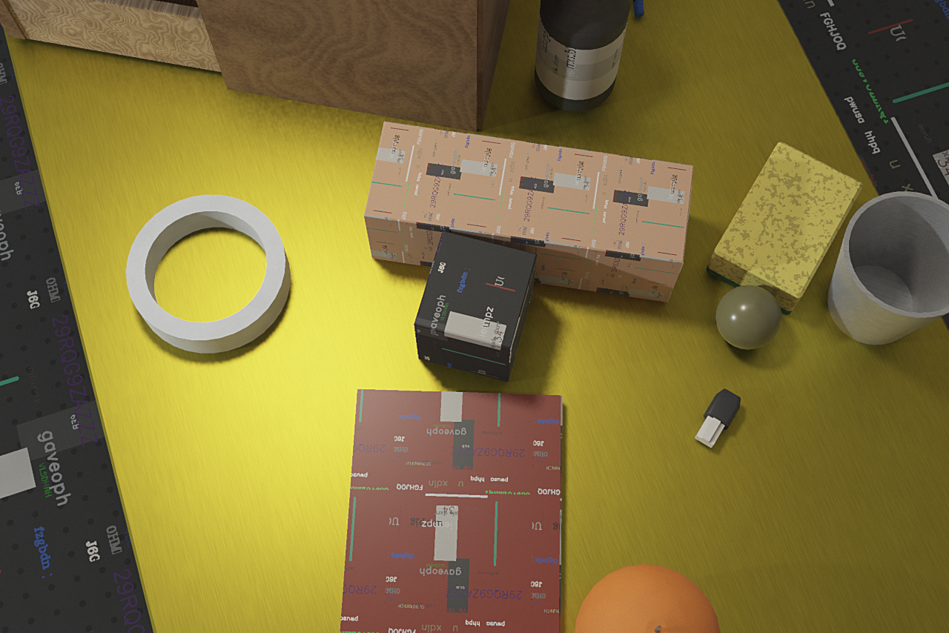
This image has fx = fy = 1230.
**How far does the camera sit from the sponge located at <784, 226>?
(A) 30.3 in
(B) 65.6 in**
(A)

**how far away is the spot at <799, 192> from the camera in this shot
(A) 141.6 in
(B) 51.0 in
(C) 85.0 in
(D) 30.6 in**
(D)

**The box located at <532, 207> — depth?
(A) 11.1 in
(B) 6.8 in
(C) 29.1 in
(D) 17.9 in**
(C)

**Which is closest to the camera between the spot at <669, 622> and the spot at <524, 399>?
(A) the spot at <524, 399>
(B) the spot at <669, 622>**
(B)

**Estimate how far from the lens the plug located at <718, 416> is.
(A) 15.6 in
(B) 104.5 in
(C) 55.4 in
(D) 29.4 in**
(D)

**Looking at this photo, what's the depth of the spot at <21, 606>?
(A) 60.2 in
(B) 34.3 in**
(A)

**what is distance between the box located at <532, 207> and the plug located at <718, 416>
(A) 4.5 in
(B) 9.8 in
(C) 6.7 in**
(C)

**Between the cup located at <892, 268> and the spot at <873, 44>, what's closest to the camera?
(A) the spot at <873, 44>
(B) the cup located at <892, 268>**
(B)

